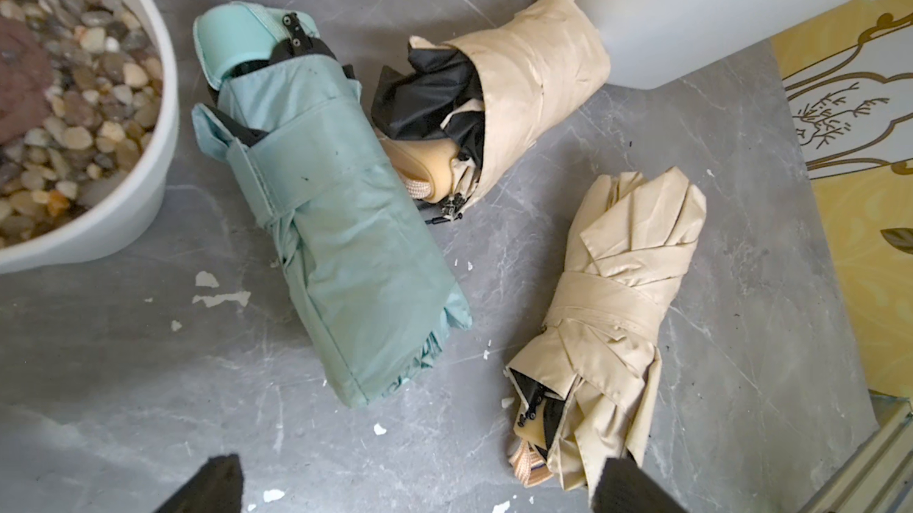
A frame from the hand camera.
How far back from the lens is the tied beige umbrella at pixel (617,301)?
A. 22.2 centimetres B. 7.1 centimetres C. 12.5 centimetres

A. 22.2 centimetres

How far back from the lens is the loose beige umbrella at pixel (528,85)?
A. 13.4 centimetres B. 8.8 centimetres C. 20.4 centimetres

C. 20.4 centimetres

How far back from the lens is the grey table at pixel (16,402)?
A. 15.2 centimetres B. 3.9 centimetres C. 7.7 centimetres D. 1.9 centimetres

A. 15.2 centimetres

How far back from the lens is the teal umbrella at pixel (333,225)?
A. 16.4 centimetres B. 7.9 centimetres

A. 16.4 centimetres

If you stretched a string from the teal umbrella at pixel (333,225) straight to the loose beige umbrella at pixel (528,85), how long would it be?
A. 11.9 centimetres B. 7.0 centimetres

A. 11.9 centimetres

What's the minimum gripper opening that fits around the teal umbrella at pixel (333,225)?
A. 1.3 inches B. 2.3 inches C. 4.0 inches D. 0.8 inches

B. 2.3 inches

